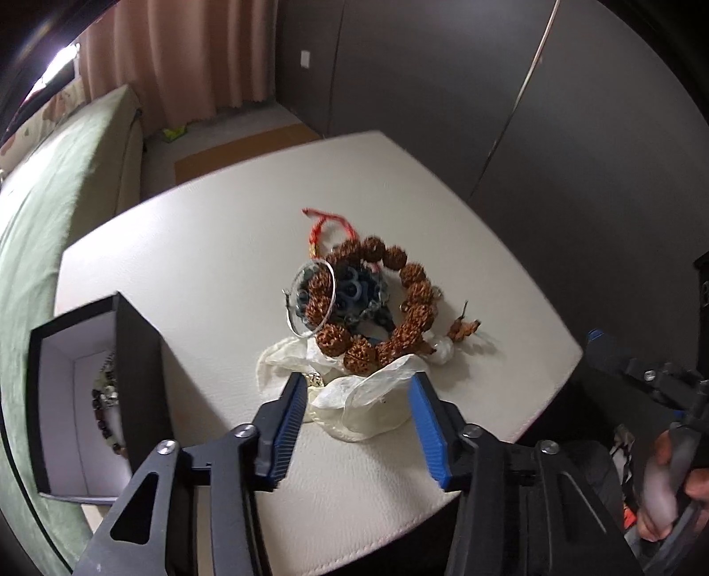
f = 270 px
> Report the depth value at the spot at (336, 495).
12.6 cm
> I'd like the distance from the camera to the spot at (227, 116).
114.0 cm
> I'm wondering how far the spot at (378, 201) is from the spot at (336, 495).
23.4 cm
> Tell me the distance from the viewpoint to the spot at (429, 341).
17.1 cm
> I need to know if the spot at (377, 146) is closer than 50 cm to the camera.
yes
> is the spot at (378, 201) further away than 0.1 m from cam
yes
